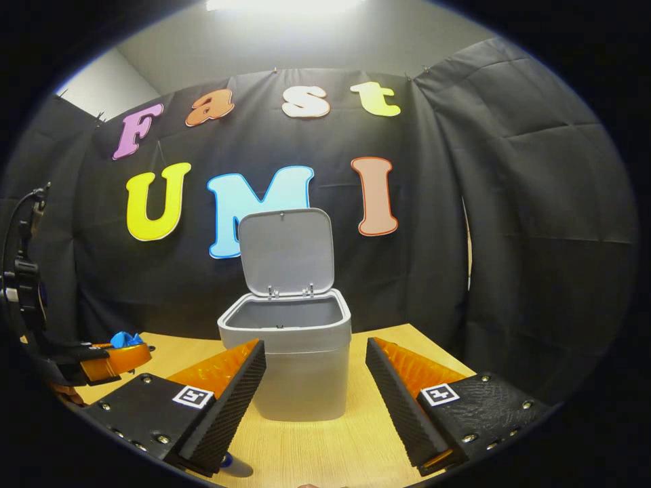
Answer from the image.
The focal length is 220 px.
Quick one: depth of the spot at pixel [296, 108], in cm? Roughly 66.1 cm.
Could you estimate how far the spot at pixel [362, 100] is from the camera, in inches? The depth is 27.1 in.
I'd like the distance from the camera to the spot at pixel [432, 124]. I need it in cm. 68.4 cm or so.
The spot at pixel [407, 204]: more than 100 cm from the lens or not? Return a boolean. false
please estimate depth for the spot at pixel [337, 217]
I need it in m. 0.668 m, roughly.
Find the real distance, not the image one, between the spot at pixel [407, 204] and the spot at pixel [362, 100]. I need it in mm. Looks like 524 mm.
